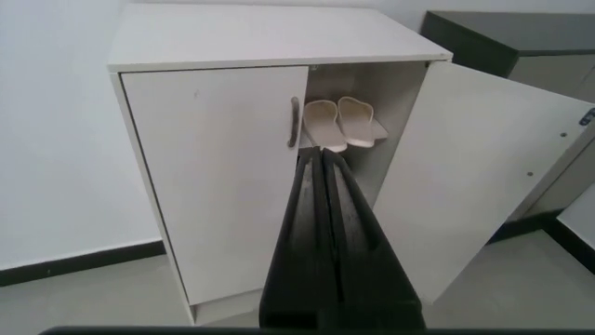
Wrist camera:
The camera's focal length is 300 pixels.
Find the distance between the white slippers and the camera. Roughly 67.5 cm.
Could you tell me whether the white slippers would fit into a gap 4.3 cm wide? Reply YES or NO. NO.
